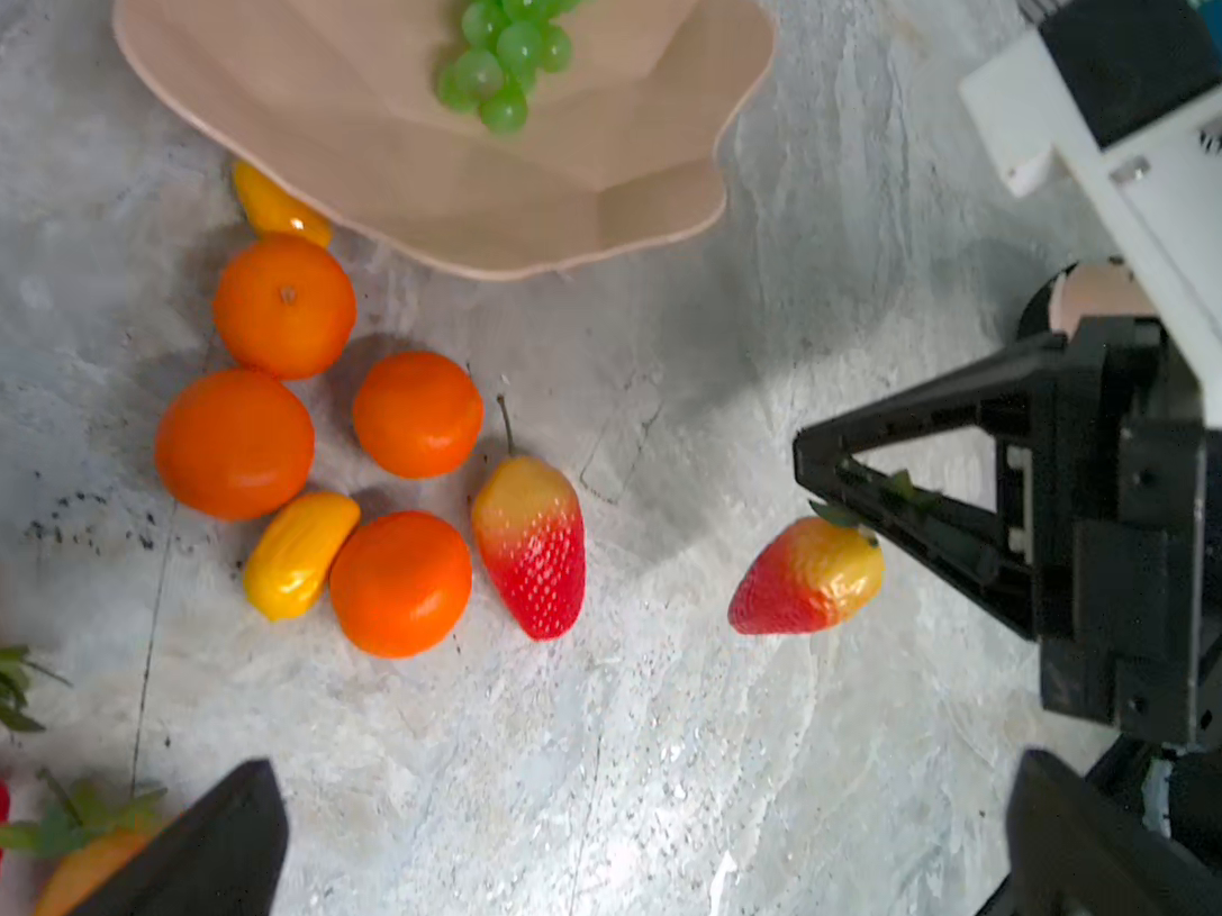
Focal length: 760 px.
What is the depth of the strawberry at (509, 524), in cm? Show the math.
True size: about 3.6 cm
Edge pixels: (474, 537), (576, 500)
Apparent size = sqrt((576 - 474)^2 + (537 - 500)^2) = 109 px
Distance = focal length * true size / apparent size = 760 * 3.6 / 109 = 25.1 cm
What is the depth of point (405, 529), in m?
0.240
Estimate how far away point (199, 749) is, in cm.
22.2
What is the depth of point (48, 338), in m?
0.232
